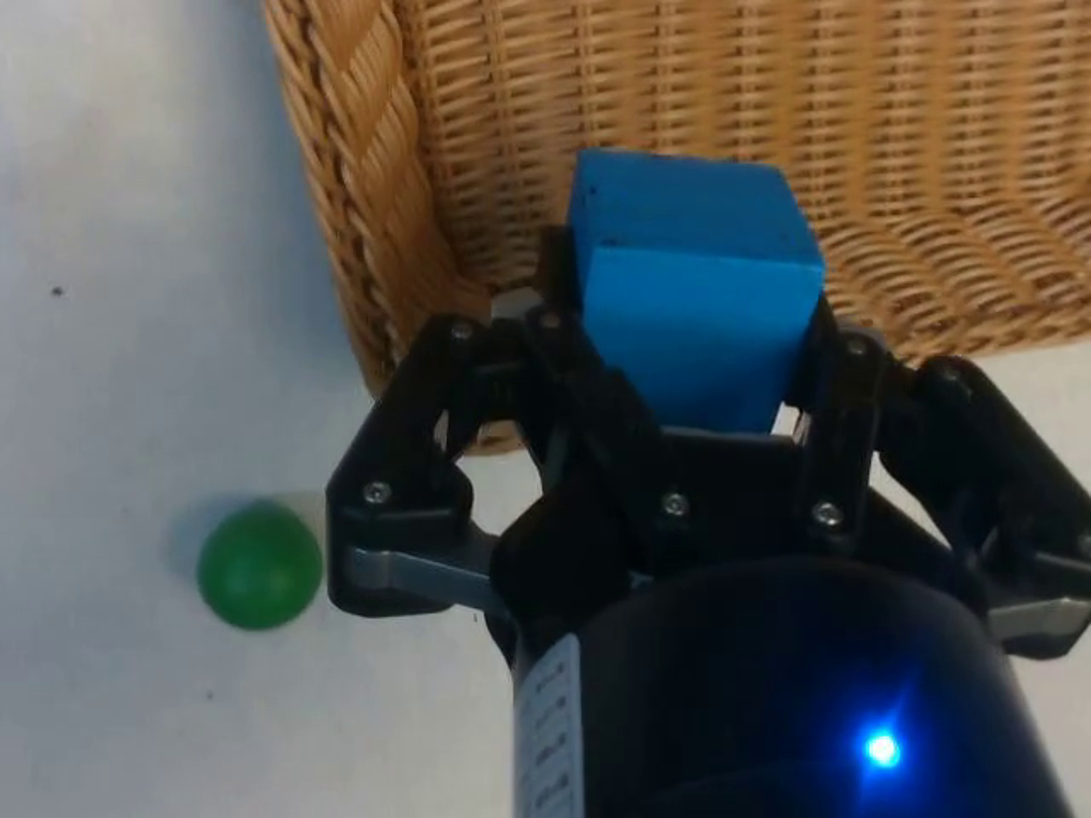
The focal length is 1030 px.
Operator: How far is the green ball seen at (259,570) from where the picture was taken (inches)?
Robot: Its depth is about 14.1 inches.
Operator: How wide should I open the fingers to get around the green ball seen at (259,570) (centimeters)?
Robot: I'd put it at 4.3 centimeters.
